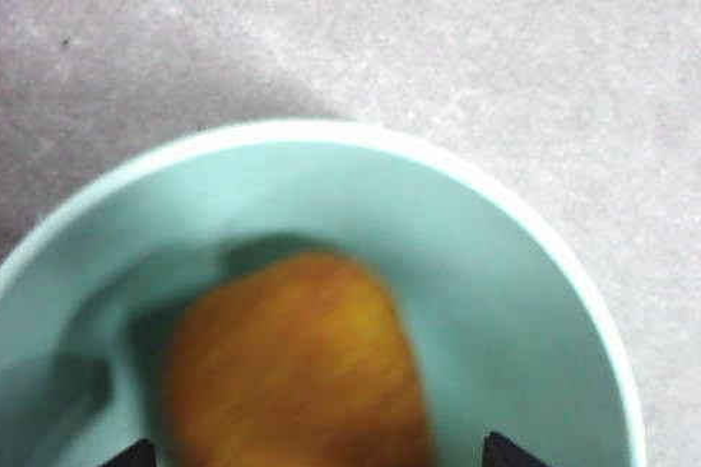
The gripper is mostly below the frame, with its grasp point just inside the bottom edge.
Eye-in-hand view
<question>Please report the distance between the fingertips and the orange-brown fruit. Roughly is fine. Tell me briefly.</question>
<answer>roughly 1 cm</answer>
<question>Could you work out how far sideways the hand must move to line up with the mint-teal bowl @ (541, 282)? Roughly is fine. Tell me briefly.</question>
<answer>Best guess: 4 cm to the right.</answer>
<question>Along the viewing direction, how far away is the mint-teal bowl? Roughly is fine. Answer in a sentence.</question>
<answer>It's about 12 cm away.</answer>
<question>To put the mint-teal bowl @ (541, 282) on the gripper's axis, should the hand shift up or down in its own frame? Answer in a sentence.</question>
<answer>It's up in the gripper's frame.</answer>
